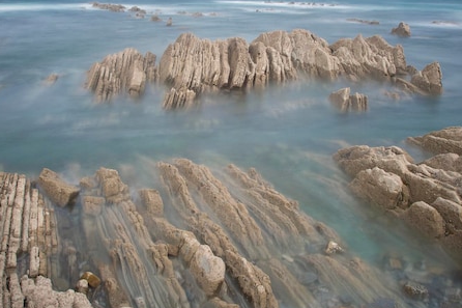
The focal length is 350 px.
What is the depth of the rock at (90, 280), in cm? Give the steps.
Edge pixels: (83, 272), (98, 286)
True size ≈ 33.5 cm
Size in pixels = √((98 - 83)² + (286 - 272)²) = 21 px
Depth = focal length × true size / size in pixels = 350 × 33.5 / 21 = 558.3 cm
